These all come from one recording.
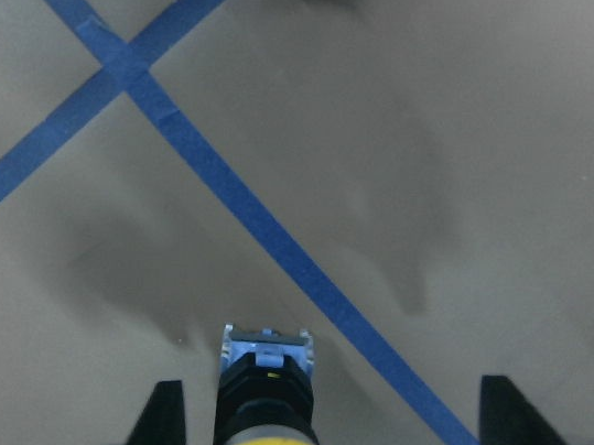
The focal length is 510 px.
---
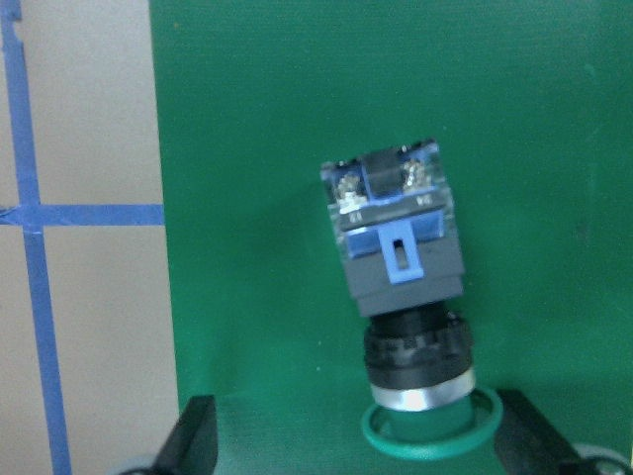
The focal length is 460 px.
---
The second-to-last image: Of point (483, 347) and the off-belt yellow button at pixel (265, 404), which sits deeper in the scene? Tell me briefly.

point (483, 347)

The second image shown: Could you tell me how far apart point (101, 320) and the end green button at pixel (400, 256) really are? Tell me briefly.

Just about 16.6 centimeters.

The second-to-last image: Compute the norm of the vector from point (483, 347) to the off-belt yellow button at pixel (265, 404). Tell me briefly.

Just about 9.3 centimeters.

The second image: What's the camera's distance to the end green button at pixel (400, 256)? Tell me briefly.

The depth is 12.4 centimeters.

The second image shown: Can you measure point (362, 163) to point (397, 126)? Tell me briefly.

It's about 2.1 centimeters.

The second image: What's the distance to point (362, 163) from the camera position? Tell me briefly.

Somewhere near 12.7 centimeters.

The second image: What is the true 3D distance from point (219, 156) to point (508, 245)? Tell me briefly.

The distance is about 9.3 centimeters.

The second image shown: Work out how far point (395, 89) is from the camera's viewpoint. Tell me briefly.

About 13.7 centimeters.

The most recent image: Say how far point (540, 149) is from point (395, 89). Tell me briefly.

Looks like 4.7 centimeters.

